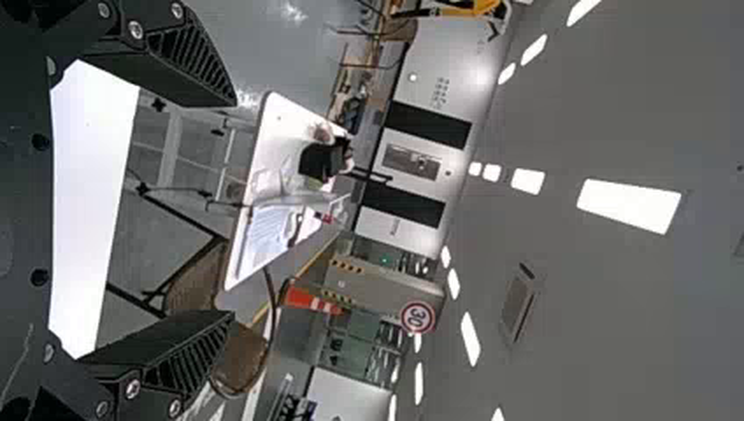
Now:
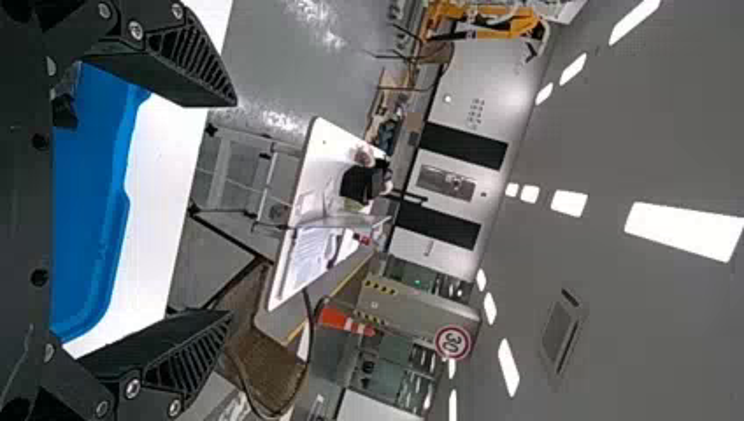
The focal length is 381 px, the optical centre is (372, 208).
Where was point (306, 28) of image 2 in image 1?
[264, 0]
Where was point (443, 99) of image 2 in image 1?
[408, 77]
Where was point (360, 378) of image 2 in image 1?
[329, 355]
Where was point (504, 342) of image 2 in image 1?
[466, 316]
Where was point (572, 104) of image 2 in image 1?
[532, 84]
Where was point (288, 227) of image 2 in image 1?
[243, 205]
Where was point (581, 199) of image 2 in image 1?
[539, 177]
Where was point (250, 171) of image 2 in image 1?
[204, 148]
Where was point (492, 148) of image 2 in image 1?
[456, 127]
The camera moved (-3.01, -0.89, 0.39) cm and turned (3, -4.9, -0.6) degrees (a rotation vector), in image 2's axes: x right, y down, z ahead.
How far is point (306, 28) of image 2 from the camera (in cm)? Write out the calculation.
Same point in image 1: (264, 0)
Lens distortion: small
Corrected for the turn = (264, 0) rotated by (-3, 4.9, 0.6) degrees = (303, 28)
Disparity in x = 303 - 306 = -3 px, too small to triangulate
Estimated depth ≈ 251.9 cm
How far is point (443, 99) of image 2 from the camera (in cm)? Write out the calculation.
Same point in image 1: (408, 77)
Lens distortion: small
Corrected for the turn = (408, 77) rotated by (-3, 4.9, 0.6) degrees = (442, 98)
Disparity in x = 442 - 443 = -1 px, too small to triangulate
Estimated depth ≈ 889.6 cm
